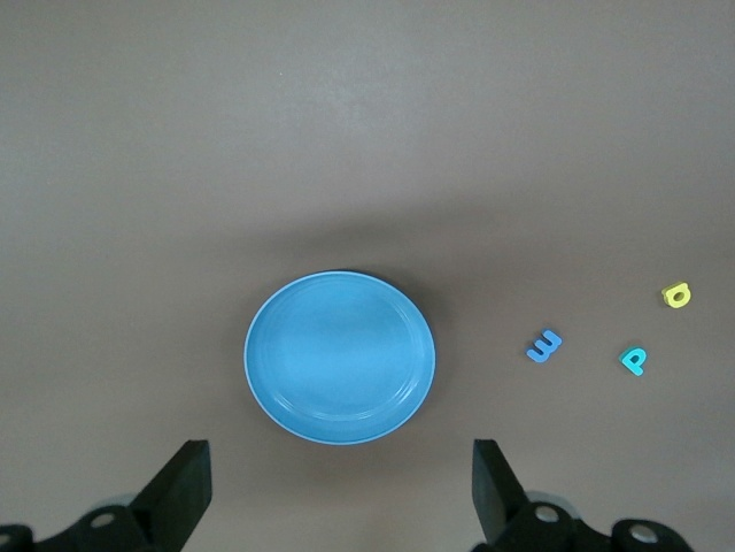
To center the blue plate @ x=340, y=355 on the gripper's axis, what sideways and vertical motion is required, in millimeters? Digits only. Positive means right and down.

(-23, 46)

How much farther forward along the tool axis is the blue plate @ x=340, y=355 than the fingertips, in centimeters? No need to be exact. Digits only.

31

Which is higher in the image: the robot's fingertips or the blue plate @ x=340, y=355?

the blue plate @ x=340, y=355

